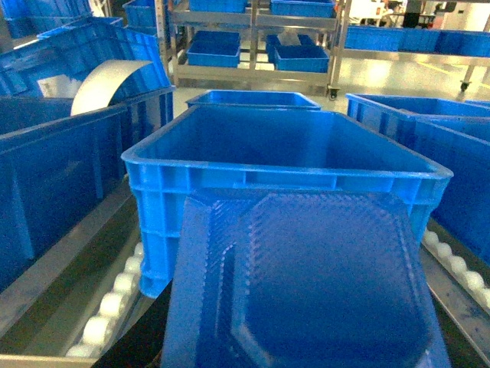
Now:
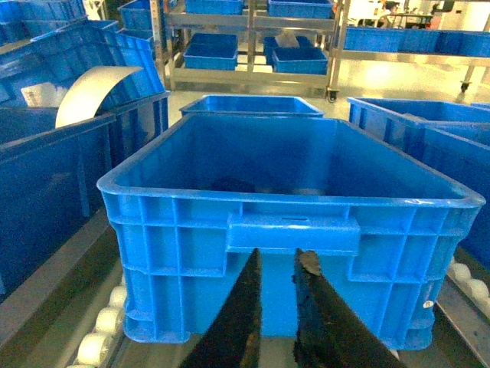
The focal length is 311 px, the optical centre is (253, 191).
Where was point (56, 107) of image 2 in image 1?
[71, 98]
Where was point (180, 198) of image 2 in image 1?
[193, 168]
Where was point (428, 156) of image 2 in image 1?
[418, 146]
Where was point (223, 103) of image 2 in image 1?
[227, 98]
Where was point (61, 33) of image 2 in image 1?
[77, 28]
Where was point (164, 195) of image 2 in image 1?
[180, 164]
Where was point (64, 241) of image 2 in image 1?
[81, 219]
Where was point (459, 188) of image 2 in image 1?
[433, 165]
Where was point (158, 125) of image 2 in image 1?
[163, 117]
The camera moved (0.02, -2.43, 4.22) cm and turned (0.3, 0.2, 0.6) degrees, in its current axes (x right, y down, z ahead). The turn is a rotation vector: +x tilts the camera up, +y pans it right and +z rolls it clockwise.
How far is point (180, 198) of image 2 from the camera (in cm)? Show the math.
Match in image 1: (193, 168)
Lens distortion: small
With the camera's turn undone = (193, 168) rotated by (-0.3, -0.2, -0.6) degrees = (192, 170)
Disparity in y = 170 - 198 = -28 px
Pixels from centre = 170 - 191 = -21 px
Depth = (focal length · move down - pixels from centre · move ahead) / disparity = (311 · (-2.43) - (-21) · 4.22) / (-28) = (-755.73 - (-88.62)) / (-28) = -667.11 / (-28) = 23.8 cm
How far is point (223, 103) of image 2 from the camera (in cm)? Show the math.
Match in image 1: (227, 98)
Lens distortion: small
With the camera's turn undone = (227, 98) rotated by (-0.3, -0.2, -0.6) degrees = (225, 100)
Disparity in y = 100 - 103 = -3 px, too small to triangulate
Estimated depth ≈ 104.3 cm
